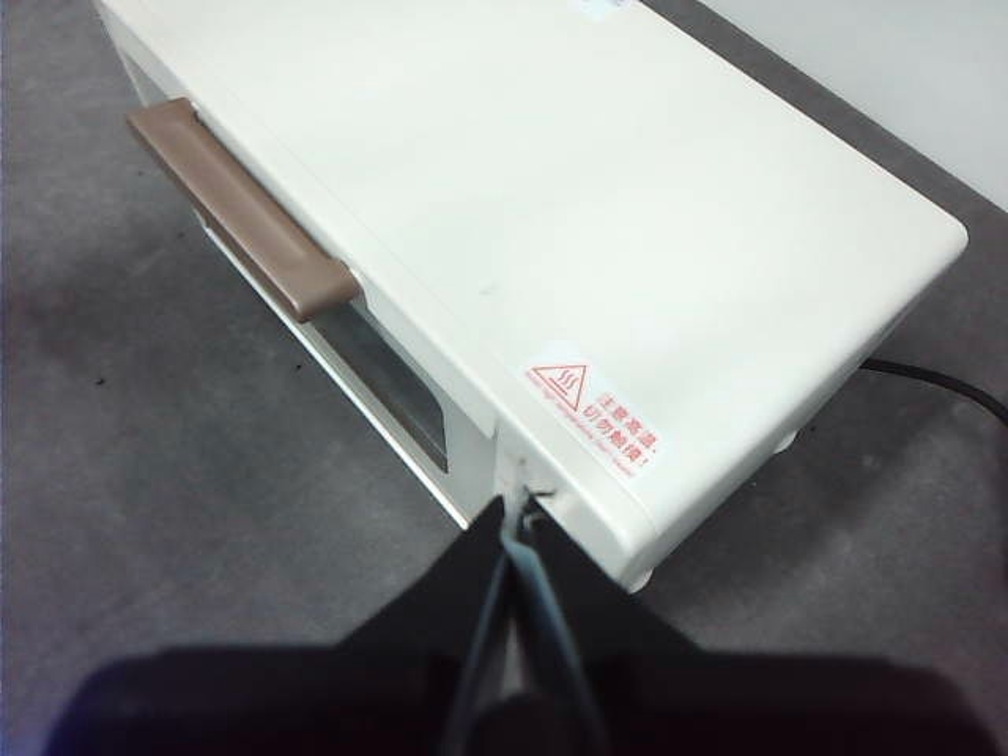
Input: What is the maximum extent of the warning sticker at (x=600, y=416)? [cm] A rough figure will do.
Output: roughly 5 cm
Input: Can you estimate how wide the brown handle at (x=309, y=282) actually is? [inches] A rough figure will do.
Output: roughly 1 in
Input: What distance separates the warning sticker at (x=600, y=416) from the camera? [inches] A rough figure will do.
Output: roughly 9 in
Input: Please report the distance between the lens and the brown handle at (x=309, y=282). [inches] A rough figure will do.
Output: roughly 10 in
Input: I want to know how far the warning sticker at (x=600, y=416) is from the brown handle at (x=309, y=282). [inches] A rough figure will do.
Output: roughly 5 in
